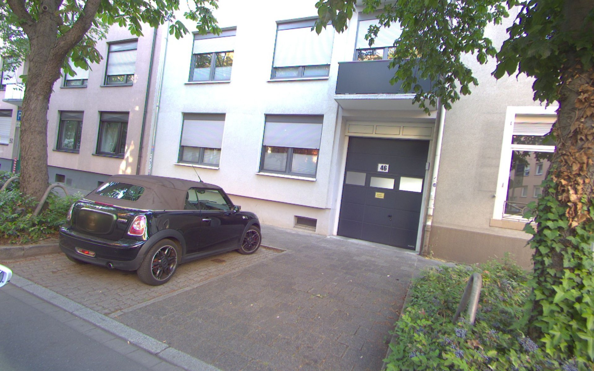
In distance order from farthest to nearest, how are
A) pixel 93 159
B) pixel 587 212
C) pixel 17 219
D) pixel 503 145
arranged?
pixel 93 159, pixel 503 145, pixel 17 219, pixel 587 212

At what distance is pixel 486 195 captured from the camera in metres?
7.43

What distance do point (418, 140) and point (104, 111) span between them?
13256 millimetres

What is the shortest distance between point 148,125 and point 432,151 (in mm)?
10633

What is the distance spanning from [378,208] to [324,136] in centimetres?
263

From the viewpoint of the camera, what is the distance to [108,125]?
47.1ft

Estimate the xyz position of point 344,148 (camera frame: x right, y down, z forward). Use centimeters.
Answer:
(146, -137, 954)

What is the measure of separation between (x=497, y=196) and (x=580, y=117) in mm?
5920

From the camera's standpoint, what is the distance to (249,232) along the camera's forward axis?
253 inches

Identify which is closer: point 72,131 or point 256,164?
point 256,164

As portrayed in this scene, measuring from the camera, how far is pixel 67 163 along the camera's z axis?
1460cm

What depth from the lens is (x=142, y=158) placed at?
12451mm

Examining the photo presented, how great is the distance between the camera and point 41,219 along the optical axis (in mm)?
5067

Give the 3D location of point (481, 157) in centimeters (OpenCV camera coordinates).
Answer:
(451, -86, 751)

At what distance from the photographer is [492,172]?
7.41m

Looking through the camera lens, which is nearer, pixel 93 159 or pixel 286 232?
pixel 286 232

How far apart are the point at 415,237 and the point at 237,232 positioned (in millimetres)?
5336

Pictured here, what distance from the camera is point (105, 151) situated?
1426cm

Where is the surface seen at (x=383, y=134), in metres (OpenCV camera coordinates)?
(2.52, -1.69, 9.00)

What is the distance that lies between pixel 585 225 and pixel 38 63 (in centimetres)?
731

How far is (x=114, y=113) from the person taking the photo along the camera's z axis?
44.3 ft

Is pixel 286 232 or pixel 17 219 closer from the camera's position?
pixel 17 219

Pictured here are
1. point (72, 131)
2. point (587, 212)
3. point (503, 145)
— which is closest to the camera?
point (587, 212)
